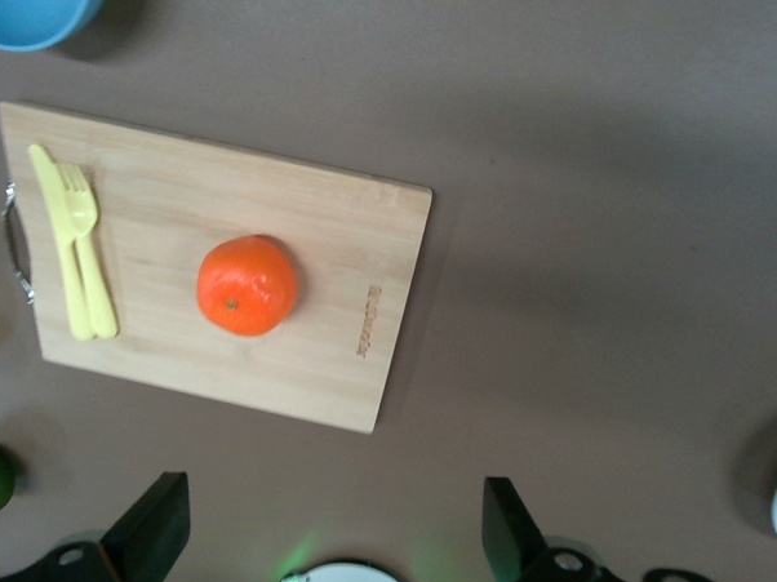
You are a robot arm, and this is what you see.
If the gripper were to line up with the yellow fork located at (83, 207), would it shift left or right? left
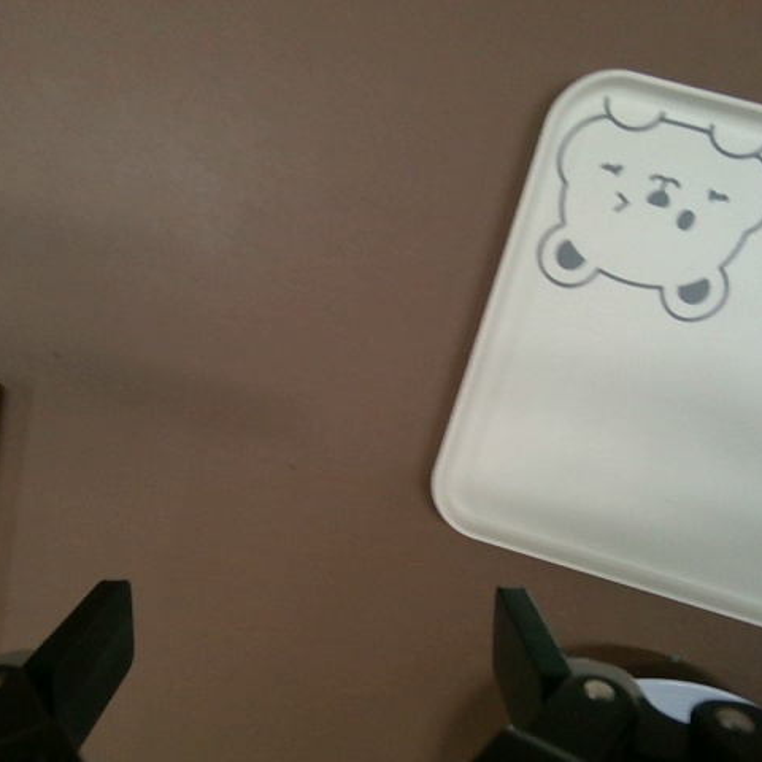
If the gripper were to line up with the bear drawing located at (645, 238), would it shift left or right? right
